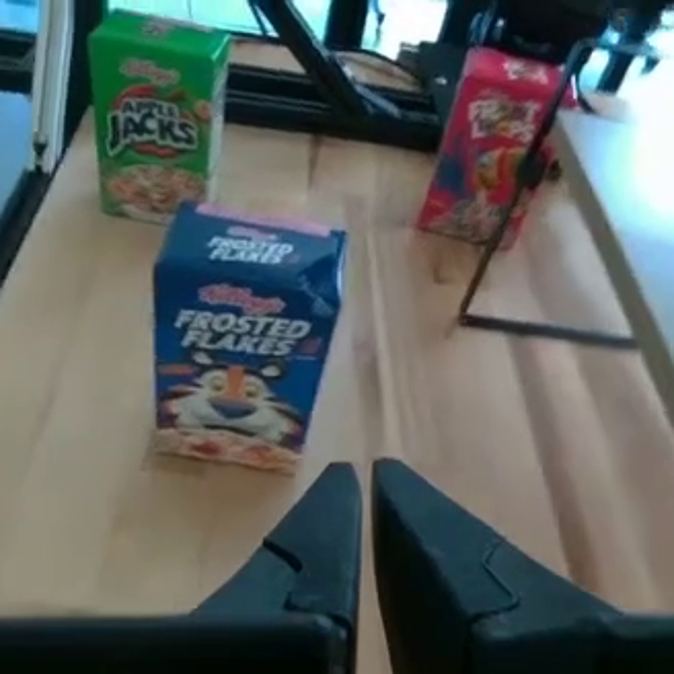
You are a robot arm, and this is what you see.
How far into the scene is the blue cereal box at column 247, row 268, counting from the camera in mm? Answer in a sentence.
I'd estimate 252 mm.
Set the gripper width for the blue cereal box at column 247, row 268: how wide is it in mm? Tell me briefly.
Around 71 mm across.
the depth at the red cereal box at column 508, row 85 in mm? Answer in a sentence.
Its depth is about 420 mm.
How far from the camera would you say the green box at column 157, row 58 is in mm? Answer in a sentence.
The green box at column 157, row 58 sits about 379 mm away.
